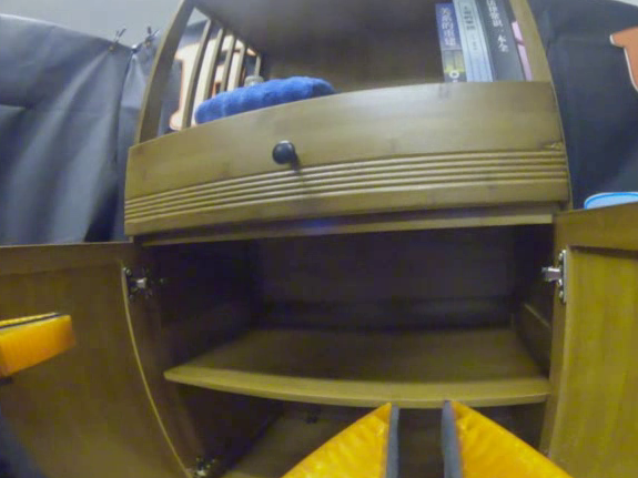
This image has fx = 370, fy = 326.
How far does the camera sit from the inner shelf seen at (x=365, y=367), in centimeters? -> 45.0
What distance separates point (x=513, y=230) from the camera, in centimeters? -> 55.6
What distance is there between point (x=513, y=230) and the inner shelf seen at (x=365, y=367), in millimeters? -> 371
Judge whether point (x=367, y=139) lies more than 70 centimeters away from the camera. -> no
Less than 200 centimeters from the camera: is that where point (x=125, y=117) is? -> yes
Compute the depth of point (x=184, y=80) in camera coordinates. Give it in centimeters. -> 94.2
